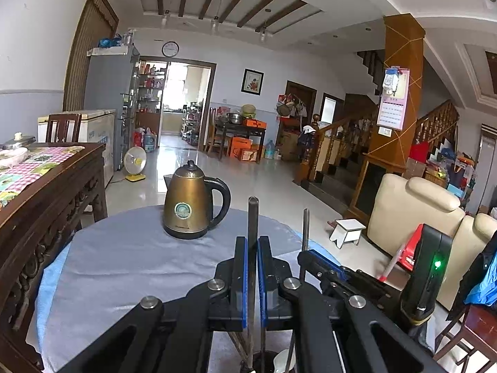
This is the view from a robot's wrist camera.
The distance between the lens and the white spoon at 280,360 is 22 centimeters.
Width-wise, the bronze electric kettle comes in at 20 centimeters.
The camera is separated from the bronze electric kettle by 62 centimeters.
